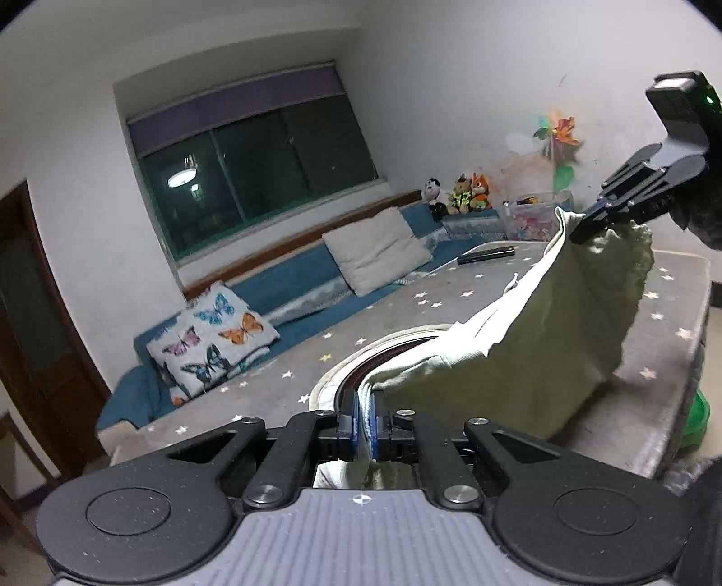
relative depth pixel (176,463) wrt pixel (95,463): -1.62 meters.
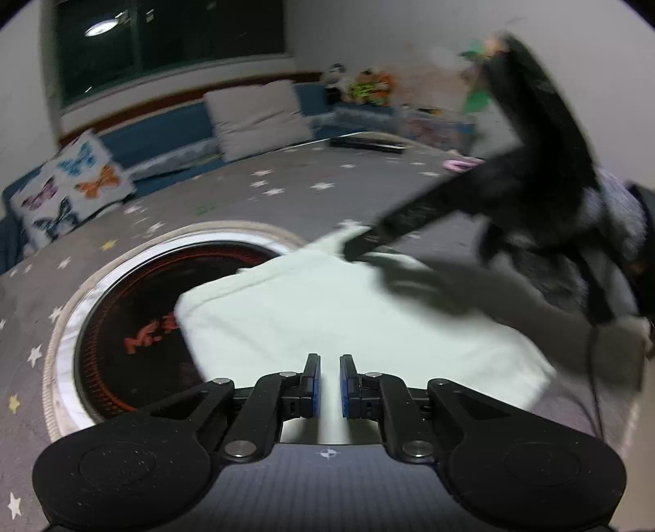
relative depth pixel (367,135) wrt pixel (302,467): 0.61 meters.
